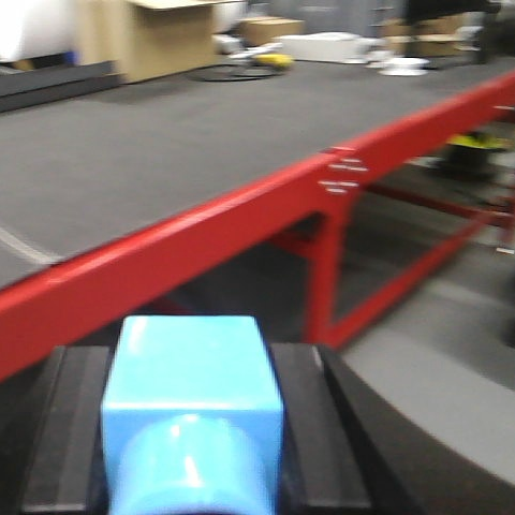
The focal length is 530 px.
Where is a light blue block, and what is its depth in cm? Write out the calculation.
Location: (194, 376)
Endpoints: (101, 415), (284, 415)
Apparent size = 284 - 101 = 183 px
True size ~ 3.1 cm
Depth = focal length * true size / apparent size = 530 * 3.1 / 183 = 9.0 cm
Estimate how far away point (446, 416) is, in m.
1.39
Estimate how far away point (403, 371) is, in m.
1.54
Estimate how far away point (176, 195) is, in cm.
88.7
